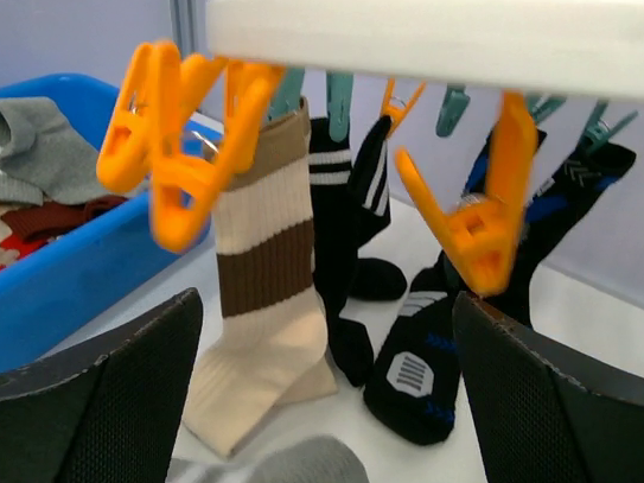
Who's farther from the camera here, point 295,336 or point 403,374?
Point 403,374.

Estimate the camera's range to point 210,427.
38 cm.

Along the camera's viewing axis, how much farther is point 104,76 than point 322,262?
32 cm.

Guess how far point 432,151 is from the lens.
66 cm.

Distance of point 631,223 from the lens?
54 cm.

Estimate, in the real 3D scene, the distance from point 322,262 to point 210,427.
17 cm.

